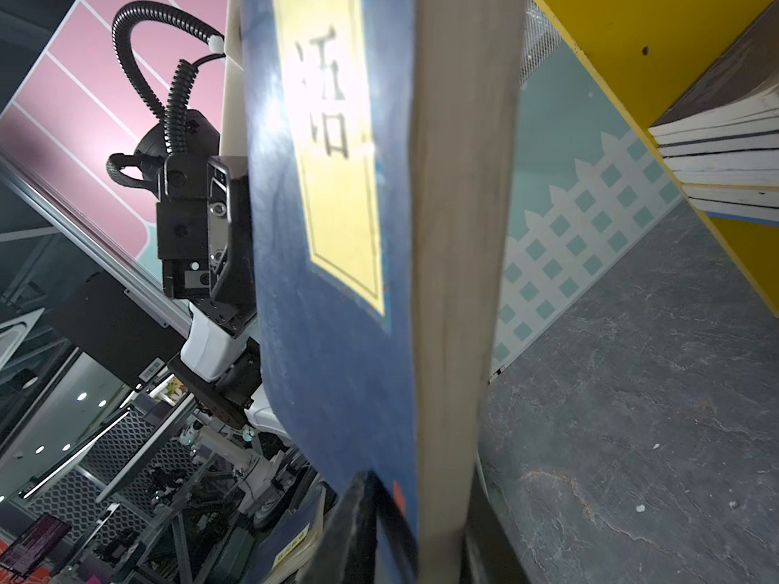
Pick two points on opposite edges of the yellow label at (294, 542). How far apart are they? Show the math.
Physical size ≈ 9.9 cm
Edges: (273, 564), (309, 528)
Size in the image = sqrt((309 - 273)^2 + (564 - 528)^2) = 51 px
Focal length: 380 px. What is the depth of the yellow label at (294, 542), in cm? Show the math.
Distance from the camera = focal length * physical size / size in the image = 380 * 9.9 / 51 = 73.8 cm
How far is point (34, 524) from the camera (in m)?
2.489
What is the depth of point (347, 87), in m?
0.064
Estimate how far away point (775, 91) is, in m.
0.192
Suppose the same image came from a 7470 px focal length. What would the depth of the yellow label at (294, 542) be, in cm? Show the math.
Distance from the camera = focal length * physical size / size in the image = 7470 * 9.9 / 51 = 1450.1 cm
